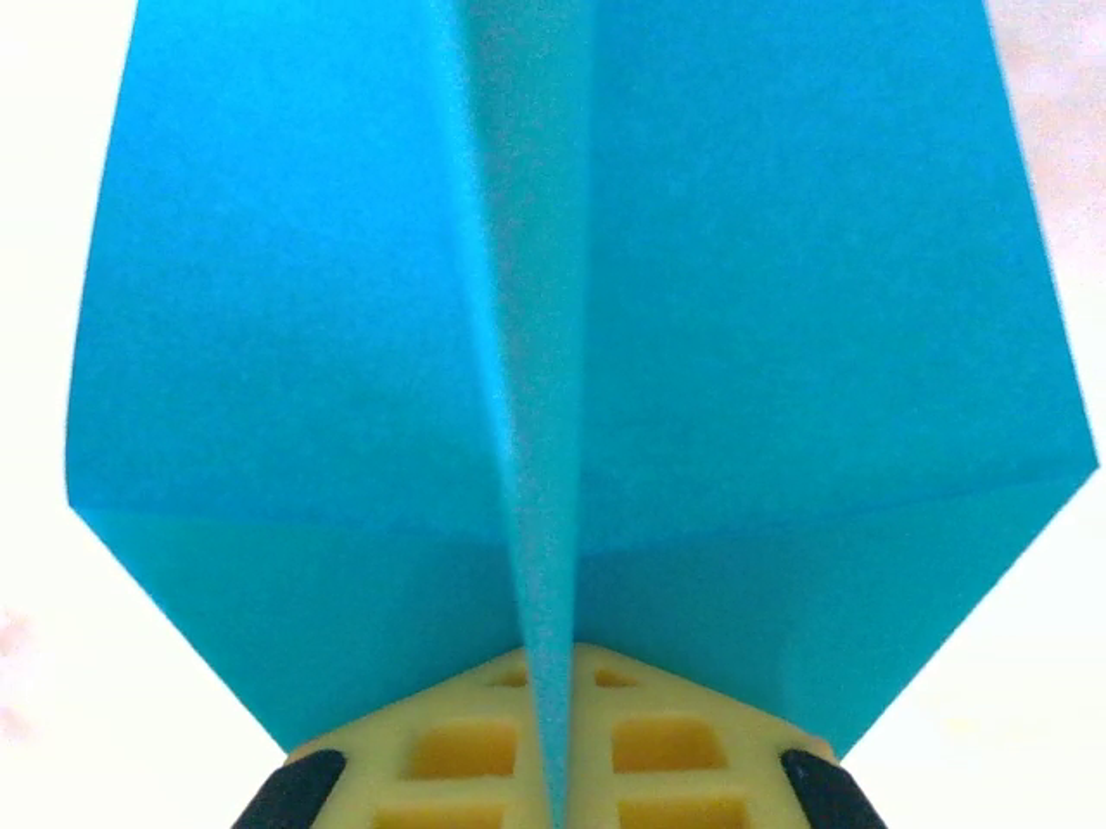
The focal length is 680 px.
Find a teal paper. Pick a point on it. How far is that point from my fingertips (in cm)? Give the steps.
Where the fingertips would meet: pixel (557, 678), depth ≈ 9.3 cm
Teal paper: pixel (674, 346), depth ≈ 7.0 cm
Ahead = object depth - fingertip depth = 7.0 - 9.3 = -2.3 cm
Right of the fingertips ≈ 1.2 cm
Down from the fingertips ≈ -4.3 cm
Total distance = sqrt(ahead^2 + right^2 + down^2) = sqrt((-2.3)^2 + 1.2^2 + (-4.3)^2) = 5.0 cm
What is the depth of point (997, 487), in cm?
6.9
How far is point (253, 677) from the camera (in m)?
0.085
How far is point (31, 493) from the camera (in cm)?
20.7
